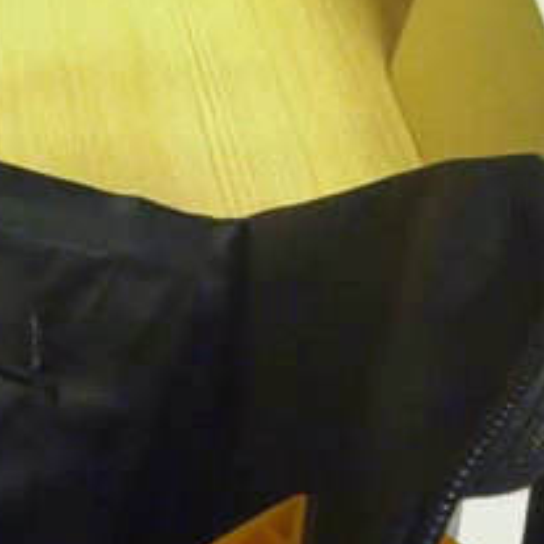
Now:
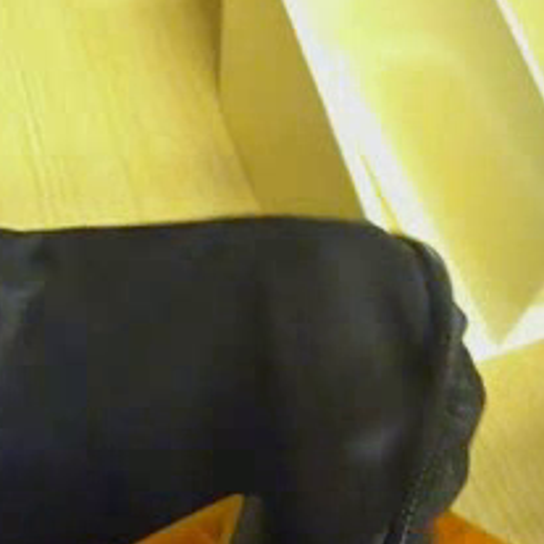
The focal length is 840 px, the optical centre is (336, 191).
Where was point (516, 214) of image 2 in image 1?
out of view
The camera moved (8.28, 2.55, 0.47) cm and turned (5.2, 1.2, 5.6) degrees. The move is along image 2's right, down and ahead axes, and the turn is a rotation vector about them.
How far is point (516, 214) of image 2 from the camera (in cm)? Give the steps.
Same point in image 1: out of view, so can't triangulate
Depth by eye ≈ 33.9 cm
